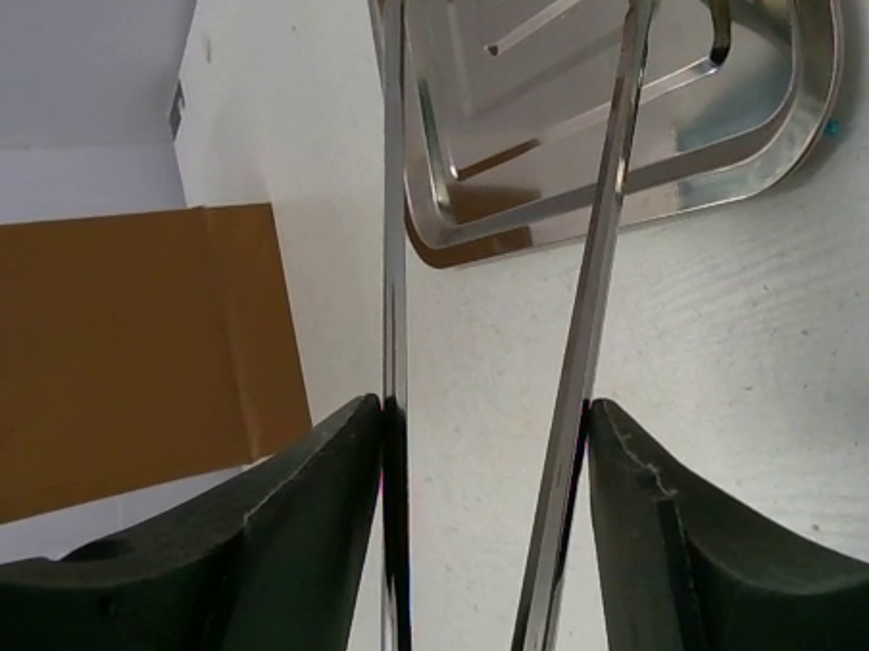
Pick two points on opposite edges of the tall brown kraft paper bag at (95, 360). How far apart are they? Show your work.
True span ≈ 20.4 cm
Opposite edges: (70, 221), (120, 491)
Apparent span = sqrt((120 - 70)^2 + (491 - 221)^2) = 275 px
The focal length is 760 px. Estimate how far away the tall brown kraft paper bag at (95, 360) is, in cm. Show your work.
Depth = focal length * true span / apparent span = 760 * 20.4 / 275 = 56.4 cm
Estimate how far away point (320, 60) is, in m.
0.492
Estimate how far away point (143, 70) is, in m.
0.845
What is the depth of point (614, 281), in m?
0.279
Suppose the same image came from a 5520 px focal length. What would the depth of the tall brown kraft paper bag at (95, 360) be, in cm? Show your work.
Depth = focal length * true span / apparent span = 5520 * 20.4 / 275 = 409.5 cm
